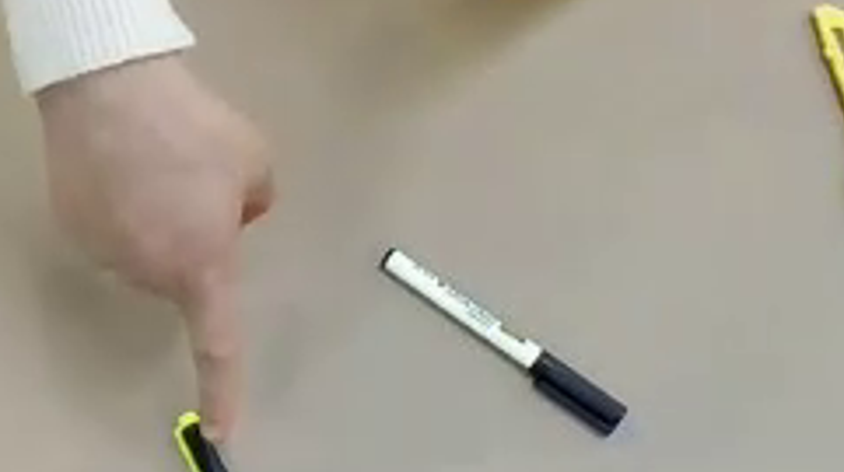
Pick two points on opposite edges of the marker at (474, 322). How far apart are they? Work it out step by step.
True size ≈ 13.5 cm
Edge pixels: (386, 259), (617, 424)
Apparent size = √((617 − 386)² + (424 − 259)²) = 284 px
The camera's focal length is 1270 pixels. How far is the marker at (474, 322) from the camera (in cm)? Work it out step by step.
Depth = focal length × true size ÷ apparent size = 1270 × 13.5 ÷ 284 = 60.4 cm
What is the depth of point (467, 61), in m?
0.68
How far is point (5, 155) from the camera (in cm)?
59.9
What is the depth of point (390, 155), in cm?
64.1
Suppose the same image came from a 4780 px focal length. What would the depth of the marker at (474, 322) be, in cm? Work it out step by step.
Depth = focal length × true size ÷ apparent size = 4780 × 13.5 ÷ 284 = 227.2 cm
